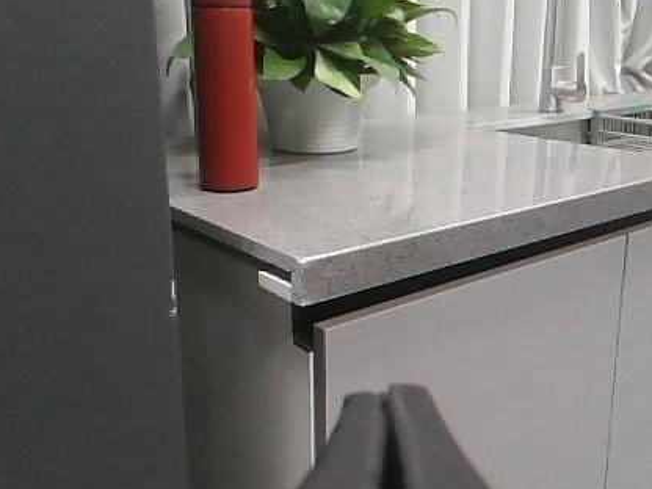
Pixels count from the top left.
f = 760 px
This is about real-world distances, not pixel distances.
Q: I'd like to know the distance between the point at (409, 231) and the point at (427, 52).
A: About 0.515 meters, straight-line.
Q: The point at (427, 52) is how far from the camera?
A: 1.188 meters.
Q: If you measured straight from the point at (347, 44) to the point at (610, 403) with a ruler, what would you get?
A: That's roughly 0.628 meters.
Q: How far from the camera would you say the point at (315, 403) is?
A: About 0.739 meters.
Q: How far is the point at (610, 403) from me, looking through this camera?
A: The depth is 1.048 meters.
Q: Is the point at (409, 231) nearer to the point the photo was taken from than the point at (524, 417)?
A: yes
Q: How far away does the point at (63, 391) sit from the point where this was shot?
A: Approximately 0.551 meters.
